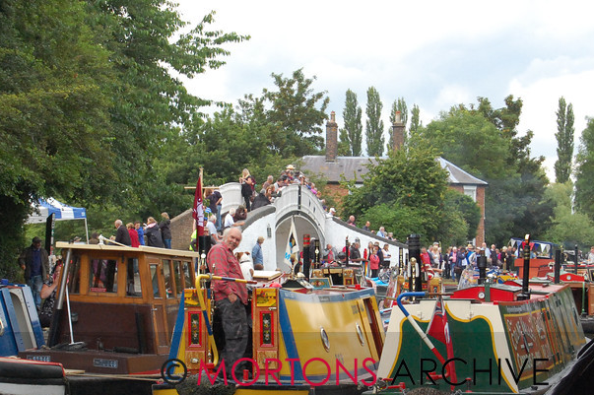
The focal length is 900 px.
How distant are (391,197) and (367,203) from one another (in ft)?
4.05

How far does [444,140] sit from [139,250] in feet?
199

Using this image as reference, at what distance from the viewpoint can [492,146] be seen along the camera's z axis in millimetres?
69628

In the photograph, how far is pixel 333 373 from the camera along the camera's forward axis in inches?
455

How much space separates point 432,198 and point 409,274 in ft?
101

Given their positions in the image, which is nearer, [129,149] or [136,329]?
[136,329]

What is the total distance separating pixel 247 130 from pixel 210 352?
109 feet

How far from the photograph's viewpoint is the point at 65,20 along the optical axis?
19.2m

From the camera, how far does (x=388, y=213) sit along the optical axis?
138ft

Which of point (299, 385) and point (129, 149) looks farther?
point (129, 149)

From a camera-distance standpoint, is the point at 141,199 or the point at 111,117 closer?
the point at 111,117

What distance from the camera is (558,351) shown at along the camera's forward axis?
1347cm

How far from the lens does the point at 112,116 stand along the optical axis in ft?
73.4

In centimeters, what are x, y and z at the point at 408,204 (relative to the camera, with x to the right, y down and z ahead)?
(542, 34, 4387)

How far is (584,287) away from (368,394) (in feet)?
40.5

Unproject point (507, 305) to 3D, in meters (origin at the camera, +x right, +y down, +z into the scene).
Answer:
(2.57, 1.32, 10.96)

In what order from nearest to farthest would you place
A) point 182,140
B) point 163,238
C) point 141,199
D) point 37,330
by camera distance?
point 37,330 → point 163,238 → point 141,199 → point 182,140

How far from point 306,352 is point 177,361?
166cm

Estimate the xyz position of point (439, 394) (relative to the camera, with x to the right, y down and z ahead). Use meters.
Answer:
(1.61, 2.22, 10.12)

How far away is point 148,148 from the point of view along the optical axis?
2465 centimetres

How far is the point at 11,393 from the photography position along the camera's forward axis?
1036 centimetres

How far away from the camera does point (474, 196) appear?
65987 millimetres

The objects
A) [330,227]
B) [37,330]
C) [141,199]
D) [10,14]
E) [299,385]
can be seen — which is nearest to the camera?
[299,385]
